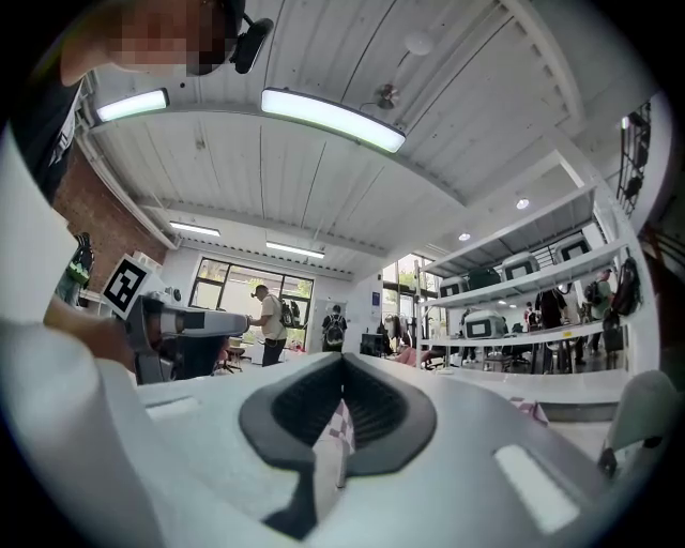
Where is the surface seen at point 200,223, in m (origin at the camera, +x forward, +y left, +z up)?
(2.968, 3.337, 1.162)

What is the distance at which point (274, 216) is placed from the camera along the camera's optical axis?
275.6 centimetres

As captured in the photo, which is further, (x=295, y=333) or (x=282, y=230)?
(x=295, y=333)

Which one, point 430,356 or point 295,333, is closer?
point 430,356

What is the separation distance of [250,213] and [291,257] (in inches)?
79.01

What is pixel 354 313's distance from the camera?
4.99 meters

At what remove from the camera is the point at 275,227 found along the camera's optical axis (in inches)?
112.69

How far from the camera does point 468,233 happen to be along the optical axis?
5.38 m

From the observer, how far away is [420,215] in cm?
244.1

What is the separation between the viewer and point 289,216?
9.032ft

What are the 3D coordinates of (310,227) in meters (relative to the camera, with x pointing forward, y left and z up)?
(3.032, 0.627, 0.879)

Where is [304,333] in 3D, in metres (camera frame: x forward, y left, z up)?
(4.502, 1.137, -1.781)

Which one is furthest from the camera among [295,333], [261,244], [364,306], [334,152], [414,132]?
[364,306]

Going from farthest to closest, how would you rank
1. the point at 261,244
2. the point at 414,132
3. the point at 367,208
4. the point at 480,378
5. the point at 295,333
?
the point at 295,333
the point at 261,244
the point at 367,208
the point at 414,132
the point at 480,378

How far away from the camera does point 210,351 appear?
17.4cm

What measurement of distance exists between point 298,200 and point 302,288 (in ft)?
9.98

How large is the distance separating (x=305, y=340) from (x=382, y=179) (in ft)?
14.32

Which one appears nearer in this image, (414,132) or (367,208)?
(414,132)

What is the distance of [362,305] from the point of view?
5191 millimetres

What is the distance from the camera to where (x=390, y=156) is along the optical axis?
1.44m

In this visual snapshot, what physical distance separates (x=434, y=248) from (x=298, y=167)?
6778 mm

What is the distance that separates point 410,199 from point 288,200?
6.137 feet

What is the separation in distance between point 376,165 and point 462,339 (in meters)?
2.07
